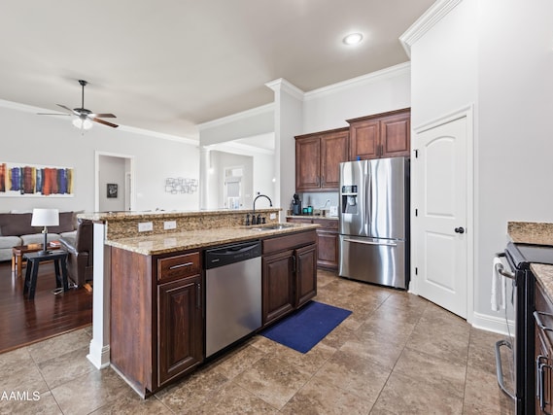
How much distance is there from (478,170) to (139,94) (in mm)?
5415

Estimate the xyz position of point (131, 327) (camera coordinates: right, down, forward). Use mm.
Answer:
(-932, 768, 1668)

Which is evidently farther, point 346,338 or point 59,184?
point 59,184

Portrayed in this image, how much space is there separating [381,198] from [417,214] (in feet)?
1.60

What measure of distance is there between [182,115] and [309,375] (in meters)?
6.01

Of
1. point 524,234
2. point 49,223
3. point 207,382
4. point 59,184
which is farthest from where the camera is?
point 59,184

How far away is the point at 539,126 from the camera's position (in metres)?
2.24

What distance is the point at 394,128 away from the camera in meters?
3.84

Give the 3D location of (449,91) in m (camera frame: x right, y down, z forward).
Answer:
(1.80, -1.21, 2.87)

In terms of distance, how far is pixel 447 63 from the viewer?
2914 mm

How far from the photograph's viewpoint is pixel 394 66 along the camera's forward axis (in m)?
4.13

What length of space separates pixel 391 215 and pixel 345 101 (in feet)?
7.36

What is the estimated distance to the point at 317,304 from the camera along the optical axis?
3086 mm

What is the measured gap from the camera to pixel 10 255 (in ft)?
15.5

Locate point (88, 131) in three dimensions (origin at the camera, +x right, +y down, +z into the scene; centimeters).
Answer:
(-460, -185, 631)

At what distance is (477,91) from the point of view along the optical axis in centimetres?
254

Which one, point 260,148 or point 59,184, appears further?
point 260,148

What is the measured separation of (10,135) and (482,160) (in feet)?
25.8

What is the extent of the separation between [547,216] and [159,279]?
2941 millimetres

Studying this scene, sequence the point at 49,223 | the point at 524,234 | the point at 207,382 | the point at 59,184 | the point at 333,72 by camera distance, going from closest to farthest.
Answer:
the point at 207,382
the point at 524,234
the point at 49,223
the point at 333,72
the point at 59,184

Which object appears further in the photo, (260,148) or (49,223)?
(260,148)

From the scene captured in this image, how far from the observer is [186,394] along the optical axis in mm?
1627

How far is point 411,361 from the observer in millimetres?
2031
